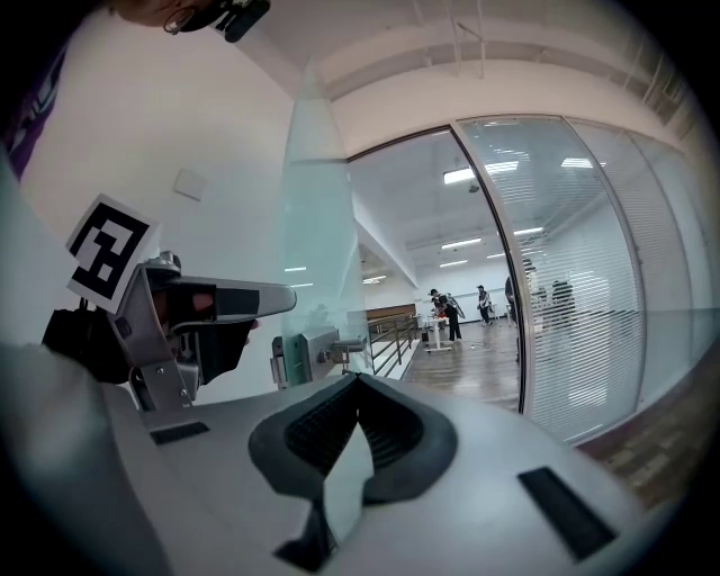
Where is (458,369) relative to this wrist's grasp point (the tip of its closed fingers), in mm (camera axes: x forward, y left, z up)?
(2569, -1815, -1368)

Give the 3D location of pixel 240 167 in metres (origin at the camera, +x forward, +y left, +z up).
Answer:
(0.451, 0.423, 0.444)

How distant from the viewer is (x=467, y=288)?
505.8 centimetres

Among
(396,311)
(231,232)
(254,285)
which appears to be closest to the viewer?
(254,285)

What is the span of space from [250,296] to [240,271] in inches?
17.00

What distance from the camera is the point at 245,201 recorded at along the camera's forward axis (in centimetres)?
48.1

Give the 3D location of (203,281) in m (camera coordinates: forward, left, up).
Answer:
(0.093, 0.108, 0.007)

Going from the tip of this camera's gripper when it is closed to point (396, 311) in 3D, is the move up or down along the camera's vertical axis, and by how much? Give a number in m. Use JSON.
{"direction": "down", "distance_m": 0.505}

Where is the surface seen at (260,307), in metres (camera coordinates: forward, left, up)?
(0.129, 0.082, -0.013)

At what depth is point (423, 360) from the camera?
3.33 m

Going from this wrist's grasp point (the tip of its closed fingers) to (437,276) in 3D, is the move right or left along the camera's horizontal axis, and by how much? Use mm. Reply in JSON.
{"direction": "right", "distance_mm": 2521}

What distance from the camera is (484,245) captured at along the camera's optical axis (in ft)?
15.78

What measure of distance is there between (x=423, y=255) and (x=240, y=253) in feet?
17.50

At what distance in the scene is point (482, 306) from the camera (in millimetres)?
4967

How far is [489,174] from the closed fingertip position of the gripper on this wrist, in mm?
1306

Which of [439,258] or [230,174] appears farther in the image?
[439,258]

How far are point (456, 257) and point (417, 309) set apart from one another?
7.141 feet

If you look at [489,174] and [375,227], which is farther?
[375,227]

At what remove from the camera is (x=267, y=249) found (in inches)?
21.89

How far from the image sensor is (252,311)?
12.3cm

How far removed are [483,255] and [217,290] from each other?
21.370 ft

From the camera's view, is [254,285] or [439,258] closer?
[254,285]

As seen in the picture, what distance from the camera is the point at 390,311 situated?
15.507 ft

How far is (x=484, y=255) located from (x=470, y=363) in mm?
3903

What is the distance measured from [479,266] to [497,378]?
4.08 metres

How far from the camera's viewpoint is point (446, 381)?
7.707 feet

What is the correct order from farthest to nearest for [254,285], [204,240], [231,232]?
[231,232] → [204,240] → [254,285]
